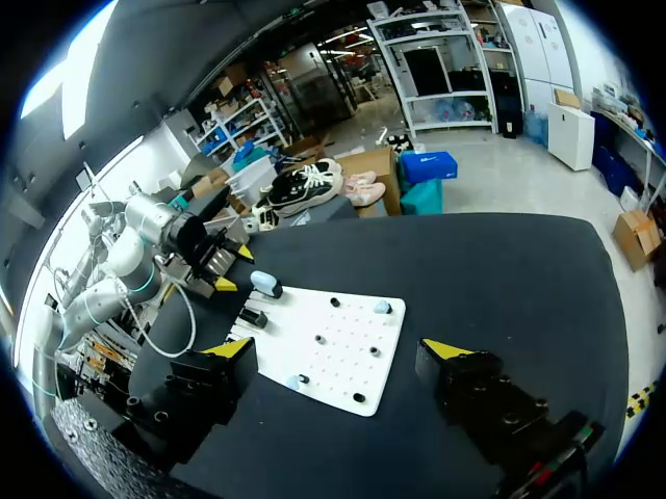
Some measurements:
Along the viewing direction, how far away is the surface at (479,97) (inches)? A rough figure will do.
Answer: 68 inches
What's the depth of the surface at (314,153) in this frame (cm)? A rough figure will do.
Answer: 250 centimeters
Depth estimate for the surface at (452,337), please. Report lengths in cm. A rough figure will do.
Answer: 23 centimeters
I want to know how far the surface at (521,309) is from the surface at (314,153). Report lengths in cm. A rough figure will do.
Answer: 275 centimeters
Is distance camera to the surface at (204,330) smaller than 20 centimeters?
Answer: nope
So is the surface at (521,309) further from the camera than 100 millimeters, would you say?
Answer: yep
